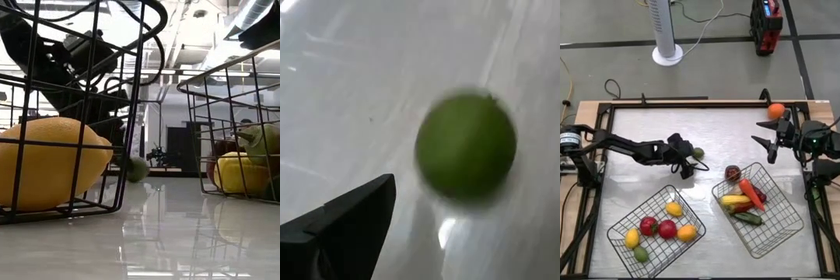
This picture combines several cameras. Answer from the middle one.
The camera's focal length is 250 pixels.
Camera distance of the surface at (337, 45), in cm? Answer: 20.8 centimeters.
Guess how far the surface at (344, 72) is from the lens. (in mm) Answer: 193 millimeters.
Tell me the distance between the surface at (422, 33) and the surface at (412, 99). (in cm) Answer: 5.8 centimeters.
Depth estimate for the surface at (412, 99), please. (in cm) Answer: 16.9 centimeters.
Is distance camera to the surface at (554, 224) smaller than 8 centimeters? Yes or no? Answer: No.
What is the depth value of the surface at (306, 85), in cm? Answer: 19.7 centimeters.
